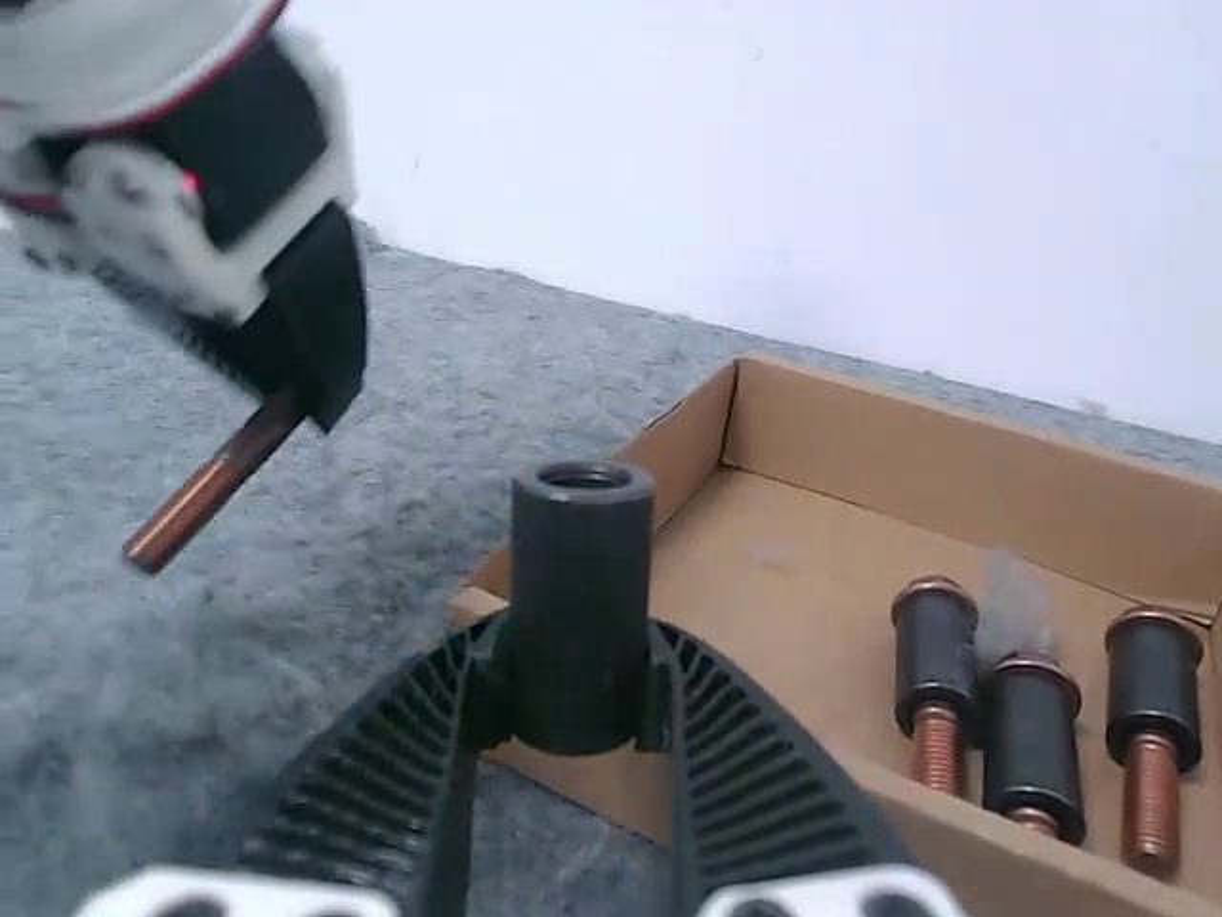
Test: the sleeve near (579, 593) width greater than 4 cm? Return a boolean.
False
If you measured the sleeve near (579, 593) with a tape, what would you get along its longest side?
3.8 cm
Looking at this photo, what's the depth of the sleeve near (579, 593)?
10.8 cm
